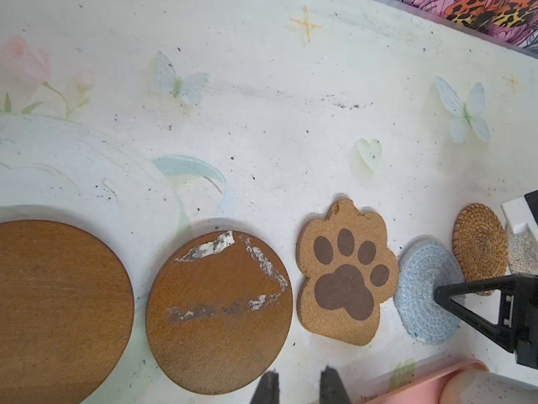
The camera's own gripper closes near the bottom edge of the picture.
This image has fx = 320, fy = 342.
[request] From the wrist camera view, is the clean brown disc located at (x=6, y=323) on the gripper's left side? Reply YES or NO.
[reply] YES
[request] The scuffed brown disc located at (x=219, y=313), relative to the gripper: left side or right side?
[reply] left
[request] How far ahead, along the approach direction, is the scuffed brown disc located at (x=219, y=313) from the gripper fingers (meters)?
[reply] ~0.118 meters
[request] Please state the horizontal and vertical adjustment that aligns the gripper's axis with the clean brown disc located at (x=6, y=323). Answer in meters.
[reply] 0.169 meters to the left; 0.050 meters down
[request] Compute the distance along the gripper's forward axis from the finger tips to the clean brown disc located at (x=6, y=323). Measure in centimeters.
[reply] ~7.5 centimeters
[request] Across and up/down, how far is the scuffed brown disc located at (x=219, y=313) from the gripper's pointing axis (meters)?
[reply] 0.062 meters to the left; 0.085 meters down
